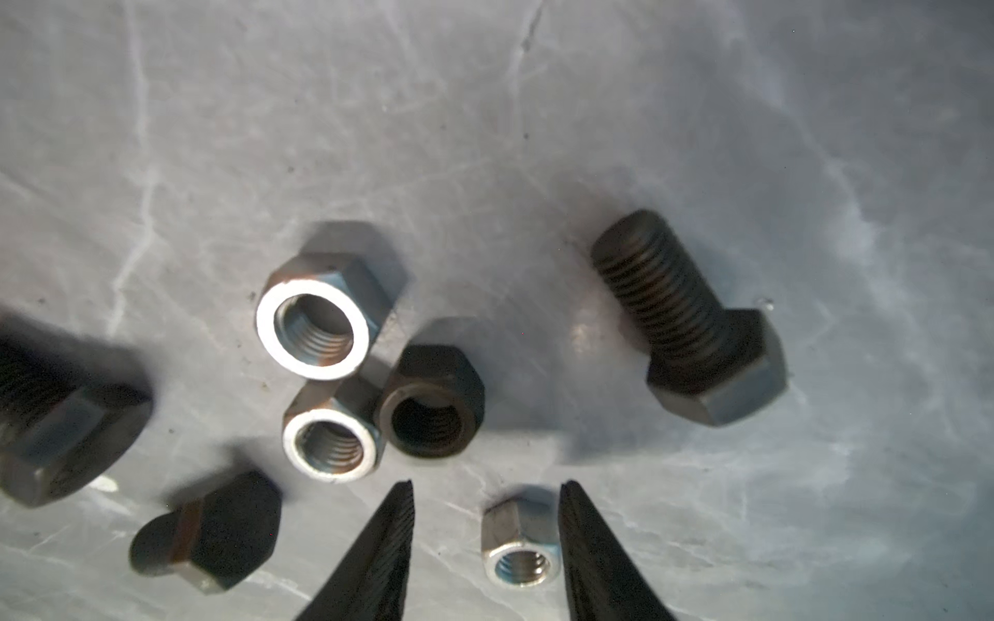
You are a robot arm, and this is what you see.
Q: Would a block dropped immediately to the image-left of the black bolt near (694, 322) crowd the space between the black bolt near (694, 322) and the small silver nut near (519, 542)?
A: yes
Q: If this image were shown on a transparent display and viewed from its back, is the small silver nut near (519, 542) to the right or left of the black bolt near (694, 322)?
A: right
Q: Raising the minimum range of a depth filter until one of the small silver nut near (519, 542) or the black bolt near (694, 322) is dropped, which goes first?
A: the black bolt
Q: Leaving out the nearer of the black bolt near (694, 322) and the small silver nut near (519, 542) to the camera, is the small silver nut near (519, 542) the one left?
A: yes
